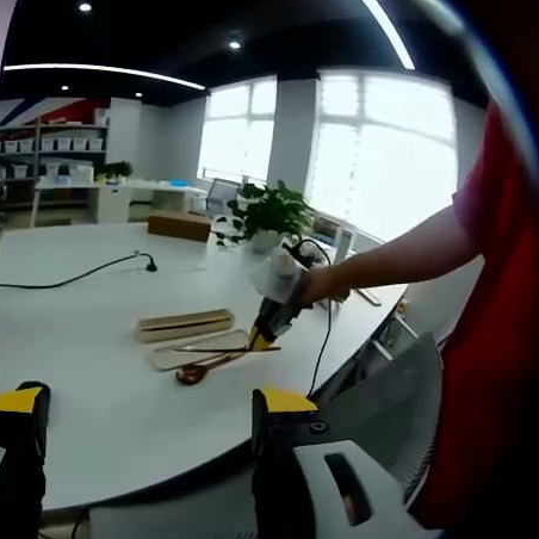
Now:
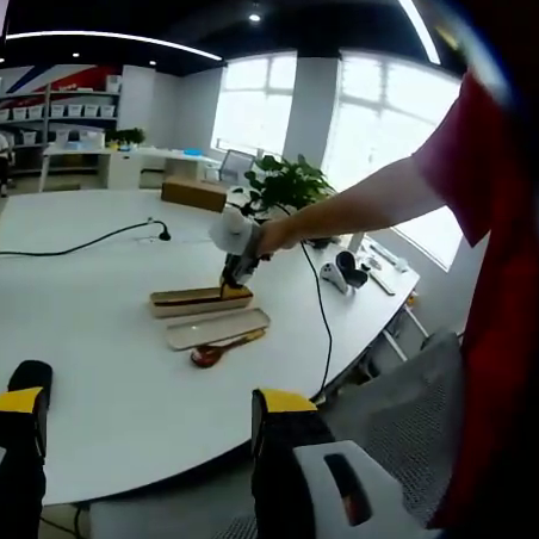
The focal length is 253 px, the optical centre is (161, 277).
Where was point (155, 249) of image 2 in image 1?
[143, 280]
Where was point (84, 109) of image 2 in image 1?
[73, 142]
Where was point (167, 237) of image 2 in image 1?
[154, 269]
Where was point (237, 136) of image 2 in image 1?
[222, 164]
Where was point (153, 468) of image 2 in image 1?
[144, 474]
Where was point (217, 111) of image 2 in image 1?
[202, 141]
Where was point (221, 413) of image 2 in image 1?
[207, 424]
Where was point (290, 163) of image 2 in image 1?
[270, 189]
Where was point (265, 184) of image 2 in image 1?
[247, 211]
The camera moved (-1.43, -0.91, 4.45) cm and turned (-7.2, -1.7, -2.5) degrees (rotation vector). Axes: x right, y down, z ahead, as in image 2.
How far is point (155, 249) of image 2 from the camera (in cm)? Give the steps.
Match in image 1: (143, 280)
Lens distortion: small
Corrected for the turn = (143, 280) rotated by (7.2, 1.7, 2.5) degrees = (151, 247)
Disparity in x = 151 - 155 = -4 px, too small to triangulate
Estimated depth: about 71.9 cm
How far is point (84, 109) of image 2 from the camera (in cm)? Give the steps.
Match in image 1: (73, 142)
Lens distortion: too large to triangulate
Estimated depth: about 459.5 cm
